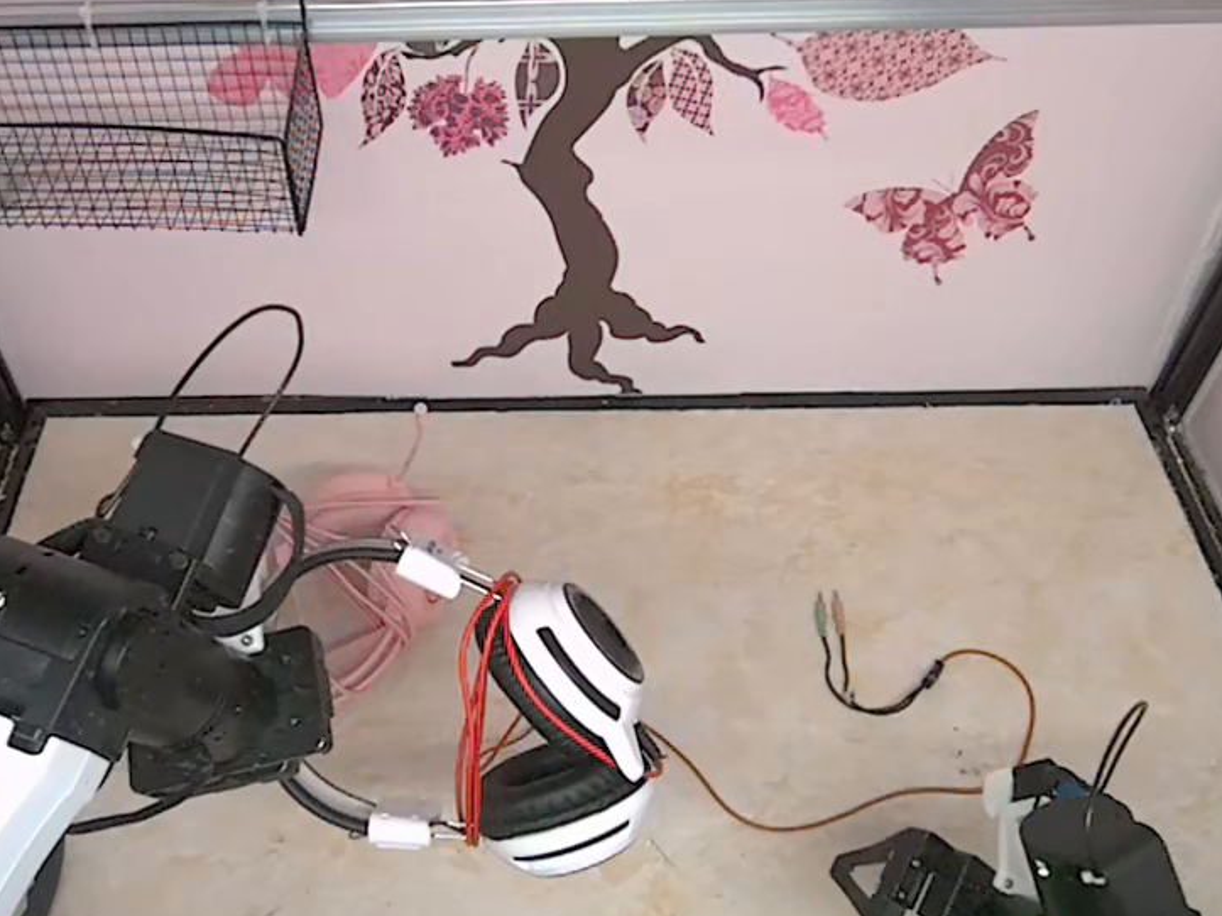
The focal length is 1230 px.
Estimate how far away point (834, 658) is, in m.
1.044
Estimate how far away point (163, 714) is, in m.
0.482
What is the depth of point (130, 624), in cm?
44.3
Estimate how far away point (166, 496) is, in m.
0.514
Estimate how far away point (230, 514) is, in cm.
53.1
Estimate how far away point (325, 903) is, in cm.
91.5
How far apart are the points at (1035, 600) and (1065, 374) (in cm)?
31.2
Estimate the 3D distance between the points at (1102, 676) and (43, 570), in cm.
88.9
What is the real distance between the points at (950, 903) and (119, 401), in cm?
92.3
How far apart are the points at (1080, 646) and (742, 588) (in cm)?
29.2
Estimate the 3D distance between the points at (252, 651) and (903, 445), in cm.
78.6
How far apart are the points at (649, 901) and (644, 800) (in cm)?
30.0
